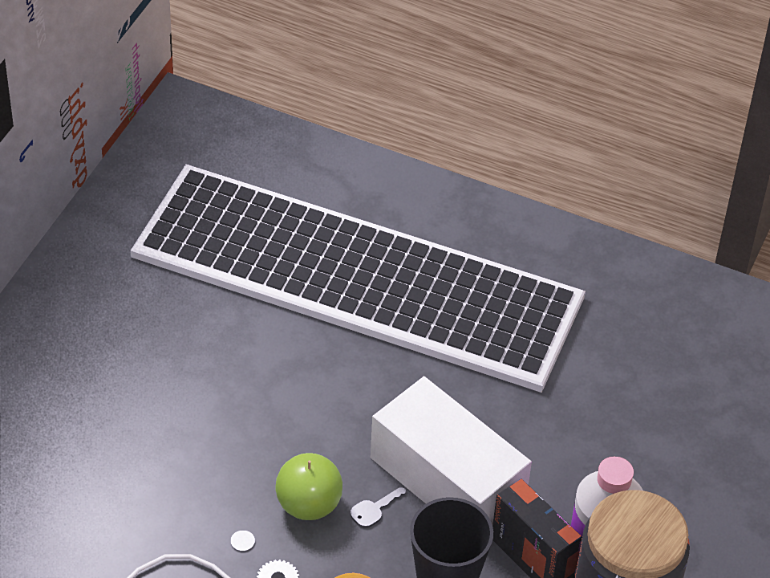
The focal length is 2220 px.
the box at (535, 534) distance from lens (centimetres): 194
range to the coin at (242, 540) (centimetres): 200
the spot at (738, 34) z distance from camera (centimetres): 359
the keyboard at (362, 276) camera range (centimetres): 219
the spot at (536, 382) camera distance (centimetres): 212
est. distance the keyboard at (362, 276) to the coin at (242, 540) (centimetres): 32
